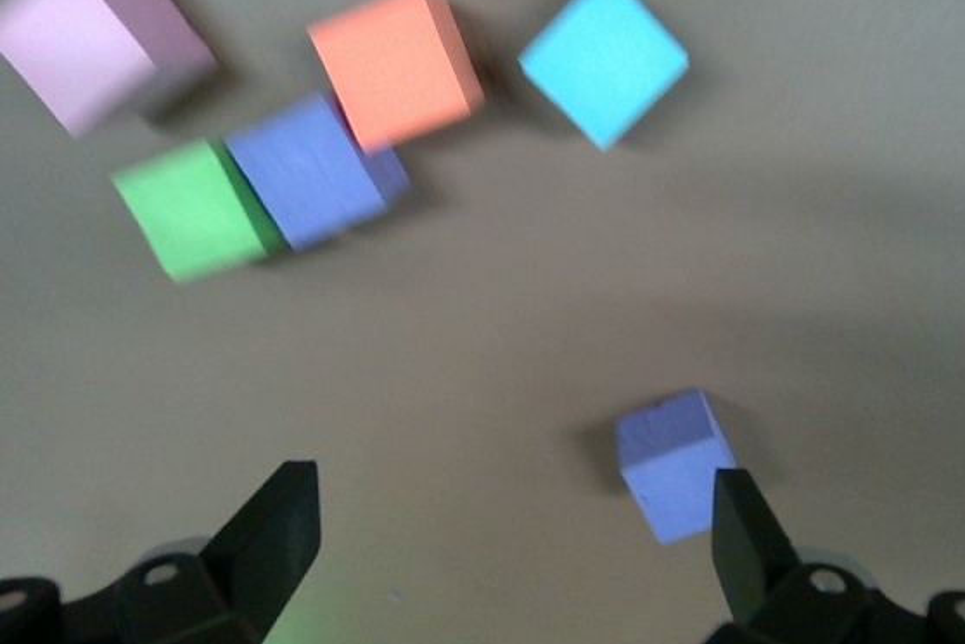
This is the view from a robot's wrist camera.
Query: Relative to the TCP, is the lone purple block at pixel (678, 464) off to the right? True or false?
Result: True
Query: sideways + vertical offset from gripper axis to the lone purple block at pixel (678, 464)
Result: Right by 8.0 cm, down by 8.4 cm
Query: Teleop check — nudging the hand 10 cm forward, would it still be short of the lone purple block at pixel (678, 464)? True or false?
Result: True
